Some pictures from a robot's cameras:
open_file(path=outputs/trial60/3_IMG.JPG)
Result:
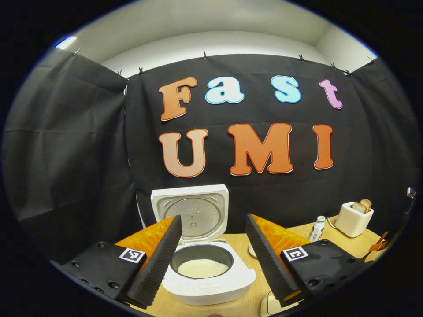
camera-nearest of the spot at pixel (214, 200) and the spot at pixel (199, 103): The spot at pixel (214, 200).
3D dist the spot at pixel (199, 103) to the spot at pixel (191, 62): 17.0in.
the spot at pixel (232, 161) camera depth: 30.7in.
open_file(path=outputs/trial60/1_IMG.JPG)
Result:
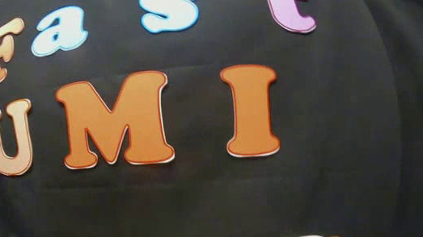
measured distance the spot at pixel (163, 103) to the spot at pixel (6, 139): 23.2in.
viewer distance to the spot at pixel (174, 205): 29.2in.
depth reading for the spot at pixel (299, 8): 32.4in.
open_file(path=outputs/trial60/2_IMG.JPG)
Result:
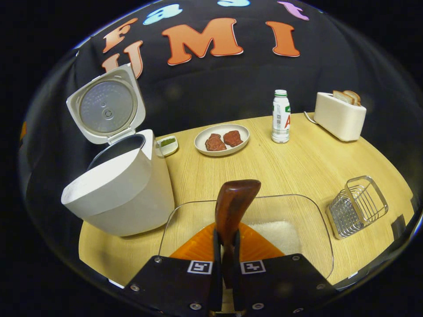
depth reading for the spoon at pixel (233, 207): 3.4in.
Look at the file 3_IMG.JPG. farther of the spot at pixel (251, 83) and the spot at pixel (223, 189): The spot at pixel (251, 83).
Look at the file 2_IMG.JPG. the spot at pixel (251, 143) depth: 18.7in.
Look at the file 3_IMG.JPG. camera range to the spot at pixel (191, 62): 32.3in.
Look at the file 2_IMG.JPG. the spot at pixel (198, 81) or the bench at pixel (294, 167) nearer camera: The bench at pixel (294, 167).
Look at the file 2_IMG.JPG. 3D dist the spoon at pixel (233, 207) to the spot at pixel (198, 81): 27.4in.
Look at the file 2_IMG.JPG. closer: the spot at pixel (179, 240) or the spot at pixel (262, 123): The spot at pixel (179, 240).
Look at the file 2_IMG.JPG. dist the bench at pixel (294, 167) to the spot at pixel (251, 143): 7.4in.
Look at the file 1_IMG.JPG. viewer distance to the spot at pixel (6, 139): 28.2in.
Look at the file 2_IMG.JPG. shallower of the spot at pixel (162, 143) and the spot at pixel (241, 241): The spot at pixel (241, 241).
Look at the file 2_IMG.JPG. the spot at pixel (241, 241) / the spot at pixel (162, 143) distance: 23.7in.
